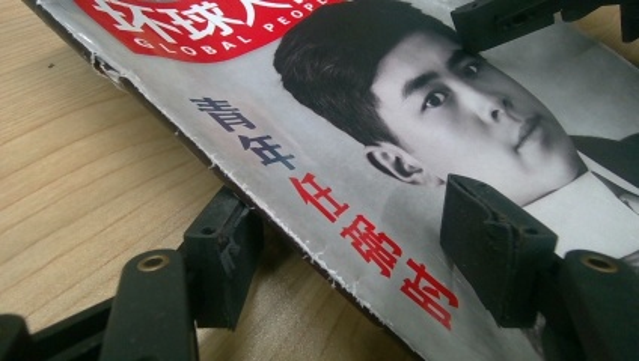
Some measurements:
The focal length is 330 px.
[request] Estimate the true distance between the magazine at 354,158 and the surface at 237,45. Give it in inches. No need to be exact.
[reply] A string stretched from the magazine at 354,158 to the surface at 237,45 would measure 3in.
[request] How far off is the magazine at 354,158 from whoever took this picture? Give it in inches. No need to be exact.
[reply] Along the camera's viewing axis, the magazine at 354,158 is 4in out.
[request] Would you say the surface at 541,188 or the surface at 121,69 is farther from the camera?
[reply] Comparing the surface at 121,69 and the surface at 541,188, the more distant object is the surface at 541,188.
[request] Estimate how far from the lens the table at 68,151 is. Give it in inches. No need to be exact.
[reply] The z-distance from the camera to the table at 68,151 is 4in.
[request] How far is the surface at 237,45 from where the picture was taken? Give it in inches. No need to be exact.
[reply] As far as I can tell, the surface at 237,45 is 5in from the camera.
[request] Judging from the image, how far is the surface at 553,184 from the table at 68,151? Give it in inches. No need to be exact.
[reply] The segment joining the surface at 553,184 and the table at 68,151 has a length of 7in.
